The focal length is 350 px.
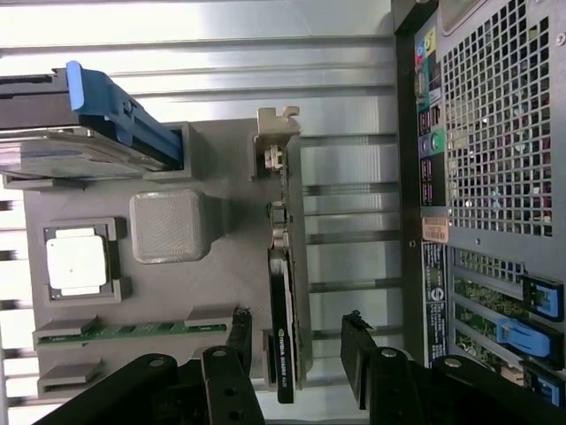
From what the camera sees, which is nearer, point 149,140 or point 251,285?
point 149,140

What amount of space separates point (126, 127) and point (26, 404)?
27.5 centimetres

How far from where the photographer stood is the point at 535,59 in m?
0.149

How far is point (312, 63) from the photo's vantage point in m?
0.281

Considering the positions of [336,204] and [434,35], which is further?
[336,204]

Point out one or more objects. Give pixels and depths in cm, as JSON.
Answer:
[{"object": "gpu", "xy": [284, 300], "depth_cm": 20.3}]

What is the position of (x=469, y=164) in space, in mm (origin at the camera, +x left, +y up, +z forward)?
(-109, 31, 202)

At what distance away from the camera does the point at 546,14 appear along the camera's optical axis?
14.3cm

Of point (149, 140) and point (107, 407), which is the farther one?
point (149, 140)

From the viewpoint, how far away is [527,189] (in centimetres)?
15.9

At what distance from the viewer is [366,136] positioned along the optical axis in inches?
11.16

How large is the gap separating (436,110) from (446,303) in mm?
147

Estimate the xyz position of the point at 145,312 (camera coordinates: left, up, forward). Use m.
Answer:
(0.108, -0.076, 0.274)

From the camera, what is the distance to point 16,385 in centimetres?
28.2

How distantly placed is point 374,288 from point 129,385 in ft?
0.768

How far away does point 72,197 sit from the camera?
10.56 inches

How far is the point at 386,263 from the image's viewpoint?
0.943ft

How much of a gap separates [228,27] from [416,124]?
16.7 centimetres
